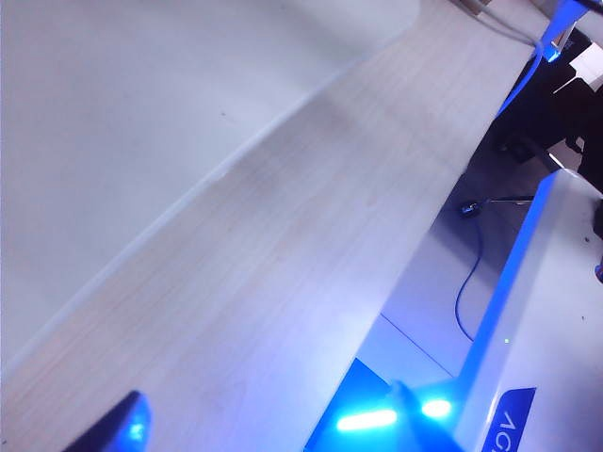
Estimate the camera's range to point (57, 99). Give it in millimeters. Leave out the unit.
231
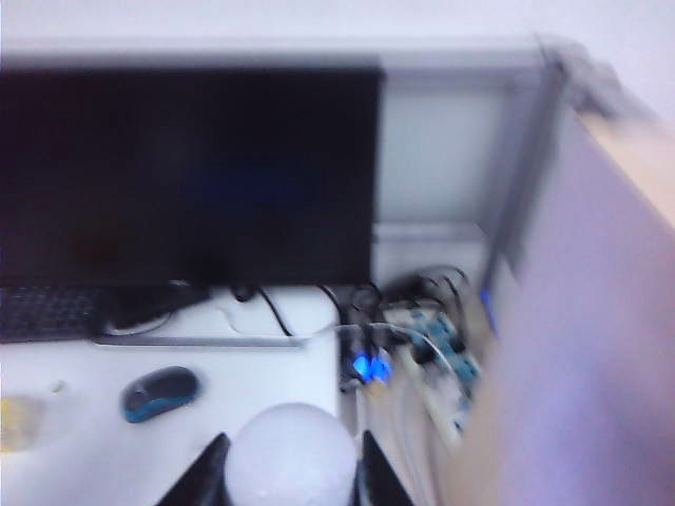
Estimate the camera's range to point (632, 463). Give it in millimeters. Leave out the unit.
256
